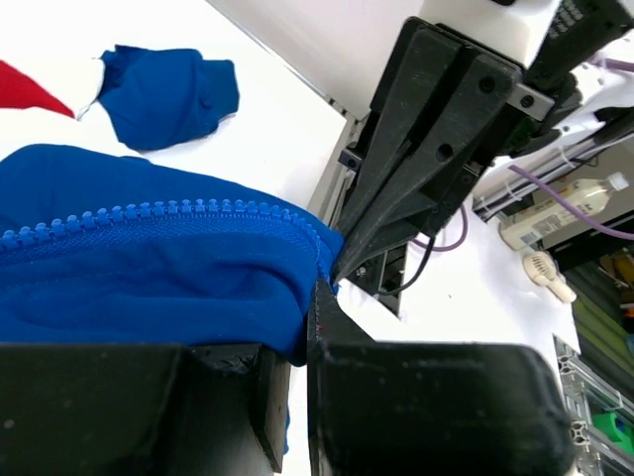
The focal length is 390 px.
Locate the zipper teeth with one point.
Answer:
(168,211)

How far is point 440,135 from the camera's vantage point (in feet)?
0.59

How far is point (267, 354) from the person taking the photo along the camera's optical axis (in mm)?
76

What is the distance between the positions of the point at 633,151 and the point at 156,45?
0.78 metres

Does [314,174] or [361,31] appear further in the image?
[361,31]

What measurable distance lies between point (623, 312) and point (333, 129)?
431.0cm

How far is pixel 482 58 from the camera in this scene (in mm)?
167

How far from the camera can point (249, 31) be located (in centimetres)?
63.8

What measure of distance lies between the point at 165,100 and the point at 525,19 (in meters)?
0.33

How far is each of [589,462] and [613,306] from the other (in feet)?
12.71

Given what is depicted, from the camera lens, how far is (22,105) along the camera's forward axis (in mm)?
308

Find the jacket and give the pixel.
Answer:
[148, 279]

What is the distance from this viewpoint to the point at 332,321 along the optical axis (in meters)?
0.10

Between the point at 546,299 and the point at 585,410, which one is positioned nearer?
the point at 585,410

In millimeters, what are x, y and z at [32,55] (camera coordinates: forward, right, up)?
(371, -274, 180)

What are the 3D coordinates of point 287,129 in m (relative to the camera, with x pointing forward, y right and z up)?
(0.562, -0.042, 0.162)

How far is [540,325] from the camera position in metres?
0.73

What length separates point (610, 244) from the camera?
3.21m

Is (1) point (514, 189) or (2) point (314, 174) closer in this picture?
(2) point (314, 174)
